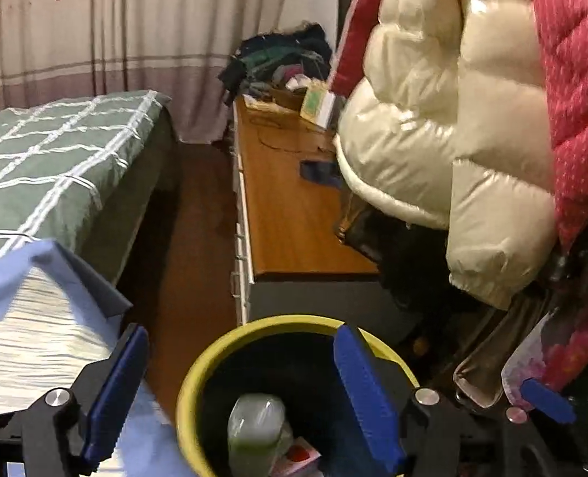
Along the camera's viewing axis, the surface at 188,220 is 1.826 metres out.
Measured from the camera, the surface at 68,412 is 0.060 metres away.
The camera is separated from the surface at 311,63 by 1.847 metres.
